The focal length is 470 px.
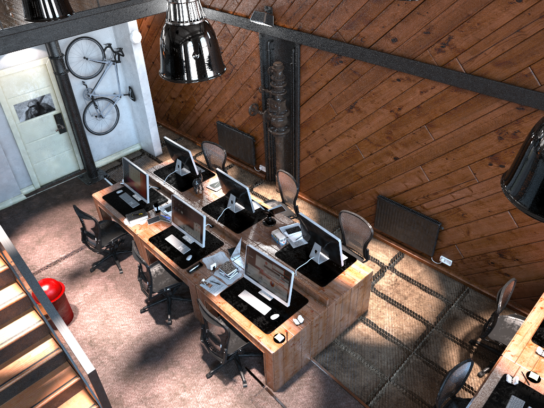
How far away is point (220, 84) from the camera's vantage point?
28.3 feet

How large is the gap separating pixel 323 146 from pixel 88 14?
13.0 ft

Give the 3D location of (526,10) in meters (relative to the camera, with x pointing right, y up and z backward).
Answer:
(2.48, 1.89, -4.59)

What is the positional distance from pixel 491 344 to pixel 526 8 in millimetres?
3846

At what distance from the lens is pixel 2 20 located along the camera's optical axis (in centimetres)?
603

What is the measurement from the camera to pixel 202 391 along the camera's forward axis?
5.40m

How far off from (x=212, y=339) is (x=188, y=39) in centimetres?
345

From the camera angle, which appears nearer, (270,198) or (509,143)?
(509,143)

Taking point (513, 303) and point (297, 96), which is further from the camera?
point (297, 96)

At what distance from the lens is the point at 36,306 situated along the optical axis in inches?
192

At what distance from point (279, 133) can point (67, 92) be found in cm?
370

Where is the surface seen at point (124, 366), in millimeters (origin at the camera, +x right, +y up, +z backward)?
(-1785, -1965, -5705)

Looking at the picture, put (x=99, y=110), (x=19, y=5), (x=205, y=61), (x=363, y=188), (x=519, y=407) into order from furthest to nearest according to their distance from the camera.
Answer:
(x=99, y=110), (x=363, y=188), (x=19, y=5), (x=519, y=407), (x=205, y=61)

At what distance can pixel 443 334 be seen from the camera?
595 cm

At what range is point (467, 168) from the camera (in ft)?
19.1

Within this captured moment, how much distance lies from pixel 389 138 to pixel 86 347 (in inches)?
189

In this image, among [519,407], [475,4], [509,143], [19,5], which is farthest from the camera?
[19,5]

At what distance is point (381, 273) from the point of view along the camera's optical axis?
6.84 m

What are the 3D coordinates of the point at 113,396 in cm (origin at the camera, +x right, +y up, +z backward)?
(-181, -220, -540)

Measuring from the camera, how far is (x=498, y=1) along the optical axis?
4.73 meters

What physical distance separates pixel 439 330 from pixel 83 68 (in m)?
7.25

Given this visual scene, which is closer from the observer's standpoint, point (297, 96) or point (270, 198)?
point (297, 96)

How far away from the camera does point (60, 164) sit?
9.02 metres
